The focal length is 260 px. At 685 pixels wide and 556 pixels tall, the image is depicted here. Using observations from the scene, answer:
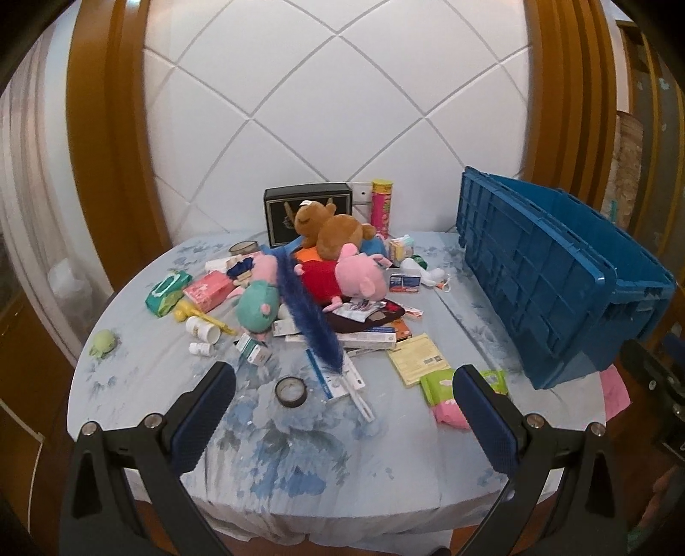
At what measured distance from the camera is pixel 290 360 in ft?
1.743

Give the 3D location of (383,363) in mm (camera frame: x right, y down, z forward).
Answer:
(87, 153, 527)

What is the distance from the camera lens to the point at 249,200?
93.1 cm

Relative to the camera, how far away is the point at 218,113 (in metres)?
0.709

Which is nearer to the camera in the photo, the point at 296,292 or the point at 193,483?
the point at 193,483

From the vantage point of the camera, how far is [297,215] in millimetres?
648

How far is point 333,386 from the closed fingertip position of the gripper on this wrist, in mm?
366

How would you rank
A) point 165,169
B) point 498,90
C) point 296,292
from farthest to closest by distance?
point 165,169 > point 498,90 > point 296,292

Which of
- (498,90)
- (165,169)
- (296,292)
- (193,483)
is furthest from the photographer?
(165,169)

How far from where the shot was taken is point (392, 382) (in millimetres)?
491

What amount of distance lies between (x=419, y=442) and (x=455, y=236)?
0.855 metres

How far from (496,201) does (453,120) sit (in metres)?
0.491

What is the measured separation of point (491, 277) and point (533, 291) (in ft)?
0.488

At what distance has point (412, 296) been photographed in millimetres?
701

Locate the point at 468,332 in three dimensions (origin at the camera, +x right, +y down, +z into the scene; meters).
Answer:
(0.311, 0.104, 0.589)

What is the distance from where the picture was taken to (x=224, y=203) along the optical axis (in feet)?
3.055

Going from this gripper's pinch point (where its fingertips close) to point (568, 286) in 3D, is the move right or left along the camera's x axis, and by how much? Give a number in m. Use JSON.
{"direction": "right", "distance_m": 0.348}

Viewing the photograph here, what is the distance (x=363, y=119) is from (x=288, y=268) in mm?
592

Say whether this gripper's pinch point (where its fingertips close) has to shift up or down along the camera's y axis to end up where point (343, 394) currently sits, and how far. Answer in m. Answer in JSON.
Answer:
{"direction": "down", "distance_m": 0.156}

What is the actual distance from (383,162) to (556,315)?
0.761 m

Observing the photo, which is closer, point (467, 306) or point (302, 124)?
point (467, 306)

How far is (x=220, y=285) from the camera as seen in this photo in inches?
25.56

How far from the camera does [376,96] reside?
27.90 inches

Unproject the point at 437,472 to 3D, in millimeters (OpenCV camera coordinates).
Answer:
(159, 304, 340)

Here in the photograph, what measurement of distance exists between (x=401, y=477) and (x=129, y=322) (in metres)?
0.790

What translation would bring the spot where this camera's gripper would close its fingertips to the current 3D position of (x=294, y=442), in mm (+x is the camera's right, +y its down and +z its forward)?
(-80, 226, 261)
